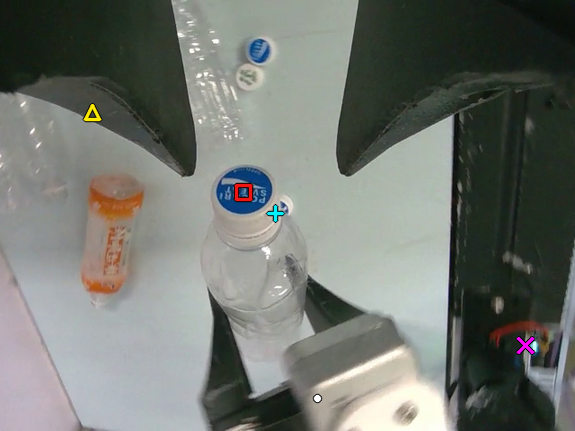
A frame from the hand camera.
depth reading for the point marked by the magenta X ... 495 mm
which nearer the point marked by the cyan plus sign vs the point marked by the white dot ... the point marked by the white dot
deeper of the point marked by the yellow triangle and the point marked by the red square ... the point marked by the red square
